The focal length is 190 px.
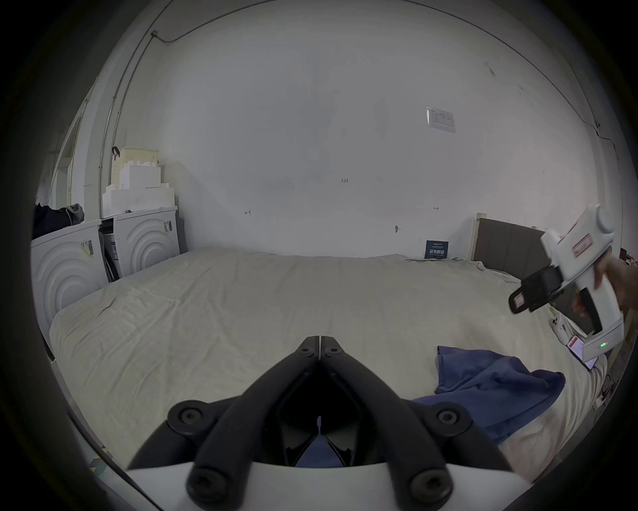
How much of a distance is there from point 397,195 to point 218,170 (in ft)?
4.044

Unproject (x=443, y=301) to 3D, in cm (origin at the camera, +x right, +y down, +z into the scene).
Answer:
(43.0, 15.8, 55.3)

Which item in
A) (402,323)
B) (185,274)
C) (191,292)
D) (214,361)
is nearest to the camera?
(214,361)

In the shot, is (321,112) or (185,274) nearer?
(185,274)

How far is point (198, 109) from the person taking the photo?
1.003m

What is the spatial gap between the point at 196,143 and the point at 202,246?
829mm

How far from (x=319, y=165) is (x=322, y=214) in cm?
31.0

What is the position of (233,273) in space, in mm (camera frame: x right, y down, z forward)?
(-389, 79, 795)

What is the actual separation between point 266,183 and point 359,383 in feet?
4.095

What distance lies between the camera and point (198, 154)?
111.6 centimetres

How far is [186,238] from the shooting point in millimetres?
1311

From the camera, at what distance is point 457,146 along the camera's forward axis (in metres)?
0.911

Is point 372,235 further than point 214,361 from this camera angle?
Yes

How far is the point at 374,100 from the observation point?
0.908 m

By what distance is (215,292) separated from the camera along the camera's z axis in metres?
0.606

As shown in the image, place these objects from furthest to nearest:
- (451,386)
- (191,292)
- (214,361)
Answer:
(191,292), (214,361), (451,386)

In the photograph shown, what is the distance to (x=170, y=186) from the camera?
120.8 centimetres

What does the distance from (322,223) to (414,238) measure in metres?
0.605

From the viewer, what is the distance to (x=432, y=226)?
3.567 feet

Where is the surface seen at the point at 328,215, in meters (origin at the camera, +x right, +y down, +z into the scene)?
(0.054, -0.250, 1.149)

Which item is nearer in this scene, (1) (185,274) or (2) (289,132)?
(1) (185,274)

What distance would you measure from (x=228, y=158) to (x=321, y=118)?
0.689 m

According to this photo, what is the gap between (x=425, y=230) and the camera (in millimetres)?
1099
